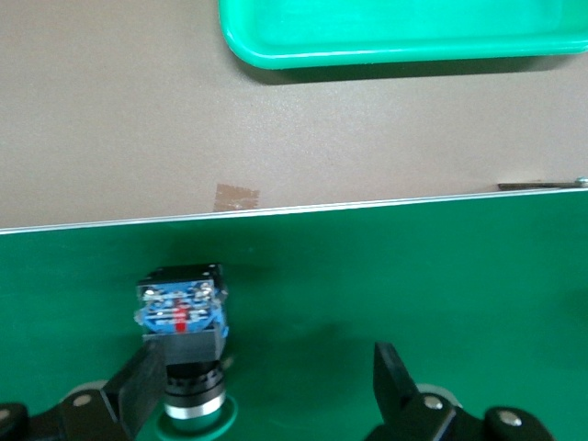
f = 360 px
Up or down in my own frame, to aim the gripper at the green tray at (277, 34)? up
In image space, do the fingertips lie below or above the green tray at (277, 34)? below
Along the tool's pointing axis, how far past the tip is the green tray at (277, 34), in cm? 9.2 centimeters
